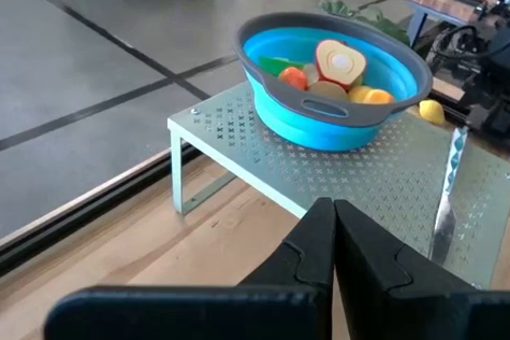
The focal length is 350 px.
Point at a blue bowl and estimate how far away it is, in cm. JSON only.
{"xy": [325, 118], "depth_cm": 25.2}
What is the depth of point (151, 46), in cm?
249.1
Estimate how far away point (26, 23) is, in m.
2.401
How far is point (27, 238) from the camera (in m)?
0.367
